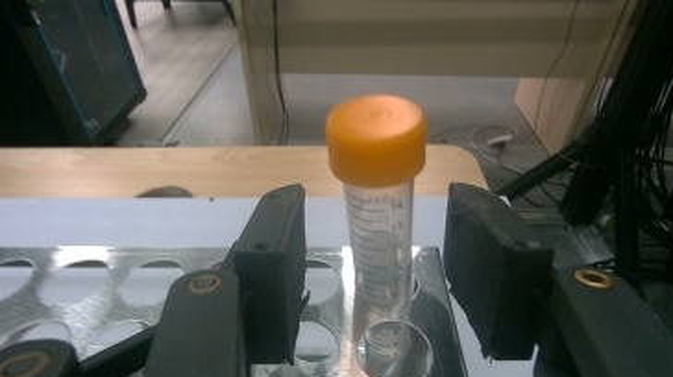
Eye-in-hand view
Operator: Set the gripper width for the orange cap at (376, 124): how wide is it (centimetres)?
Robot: Maybe 1.9 cm.
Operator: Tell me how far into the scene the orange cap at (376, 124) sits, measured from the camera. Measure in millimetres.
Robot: 81 mm or so.
